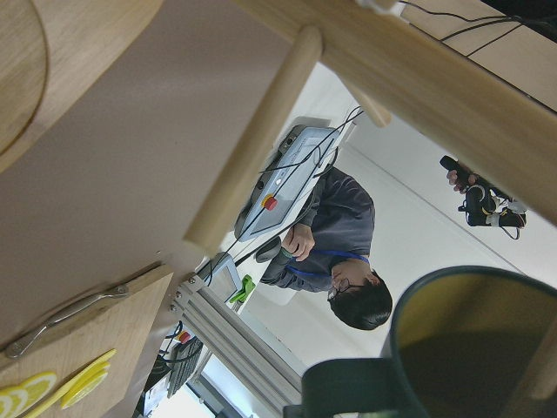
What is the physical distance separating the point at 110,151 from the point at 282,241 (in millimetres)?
1131

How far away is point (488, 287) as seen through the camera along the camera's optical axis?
157mm

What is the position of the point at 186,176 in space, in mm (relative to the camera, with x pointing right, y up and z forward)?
(-88, 34, 387)

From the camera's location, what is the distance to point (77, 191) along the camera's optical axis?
283 mm

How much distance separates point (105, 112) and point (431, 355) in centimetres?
23.0

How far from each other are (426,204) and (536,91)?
159.3 centimetres

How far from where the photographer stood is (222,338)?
0.533 meters

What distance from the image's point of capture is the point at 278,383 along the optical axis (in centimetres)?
50.3

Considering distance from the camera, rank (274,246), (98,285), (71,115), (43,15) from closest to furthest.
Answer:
(43,15), (71,115), (98,285), (274,246)

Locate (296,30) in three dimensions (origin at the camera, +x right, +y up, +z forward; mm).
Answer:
(6, 60, 135)

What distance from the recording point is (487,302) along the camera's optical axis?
15.9 centimetres

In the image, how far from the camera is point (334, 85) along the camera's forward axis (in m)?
0.816

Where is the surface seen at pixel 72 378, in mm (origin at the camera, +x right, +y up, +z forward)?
(-226, -183, 442)

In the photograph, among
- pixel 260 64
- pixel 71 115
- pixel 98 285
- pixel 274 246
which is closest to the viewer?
pixel 71 115

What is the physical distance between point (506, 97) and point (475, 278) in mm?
73

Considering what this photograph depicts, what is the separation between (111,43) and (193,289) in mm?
384

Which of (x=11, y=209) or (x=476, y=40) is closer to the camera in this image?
(x=11, y=209)

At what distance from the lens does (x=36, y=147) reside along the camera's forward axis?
23.3cm

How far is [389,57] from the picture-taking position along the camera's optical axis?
0.398 ft

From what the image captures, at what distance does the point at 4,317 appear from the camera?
1.017 ft

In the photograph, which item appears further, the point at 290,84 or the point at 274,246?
the point at 274,246

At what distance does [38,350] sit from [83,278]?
7.0 cm

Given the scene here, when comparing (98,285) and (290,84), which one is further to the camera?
(98,285)
